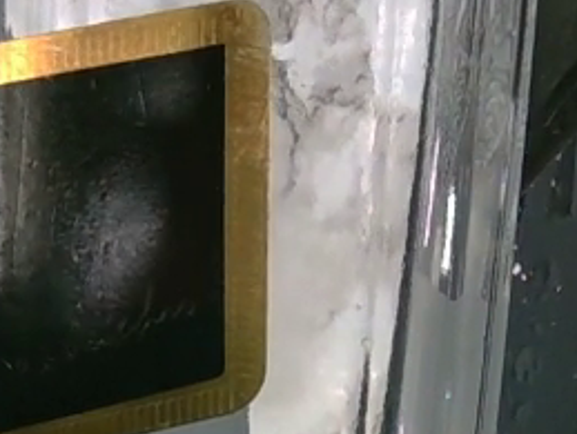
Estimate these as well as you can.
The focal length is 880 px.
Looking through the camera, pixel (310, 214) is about 8.4 cm away.
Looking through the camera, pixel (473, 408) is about 9.2 cm away.
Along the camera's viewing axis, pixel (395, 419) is 8.9 cm out.
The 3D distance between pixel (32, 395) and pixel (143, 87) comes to 3.1 cm.
